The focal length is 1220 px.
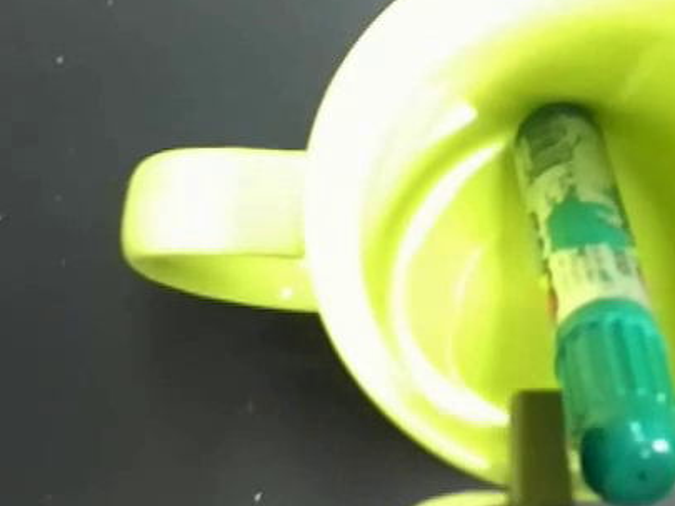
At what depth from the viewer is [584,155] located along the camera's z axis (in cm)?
22.9

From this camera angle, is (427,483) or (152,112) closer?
(427,483)

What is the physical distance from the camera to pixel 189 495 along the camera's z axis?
0.273 m

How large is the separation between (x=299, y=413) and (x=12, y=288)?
0.069 metres

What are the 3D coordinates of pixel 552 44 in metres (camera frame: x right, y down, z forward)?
(0.038, -0.037, 0.215)

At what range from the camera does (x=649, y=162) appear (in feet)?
0.826

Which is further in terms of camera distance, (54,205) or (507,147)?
(54,205)

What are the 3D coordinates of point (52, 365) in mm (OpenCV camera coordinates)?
(-62, 25, 281)

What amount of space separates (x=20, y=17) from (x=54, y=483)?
10.6 centimetres

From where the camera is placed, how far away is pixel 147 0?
0.293 metres

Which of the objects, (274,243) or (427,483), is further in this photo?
(427,483)

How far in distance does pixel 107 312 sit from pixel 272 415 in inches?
1.71

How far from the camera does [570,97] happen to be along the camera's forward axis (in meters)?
0.246

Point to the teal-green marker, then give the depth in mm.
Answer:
[602,280], 188 mm

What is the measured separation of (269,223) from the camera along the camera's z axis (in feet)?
0.648

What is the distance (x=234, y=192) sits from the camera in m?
0.199

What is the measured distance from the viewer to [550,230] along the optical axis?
0.210 metres

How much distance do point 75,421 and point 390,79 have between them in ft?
0.421
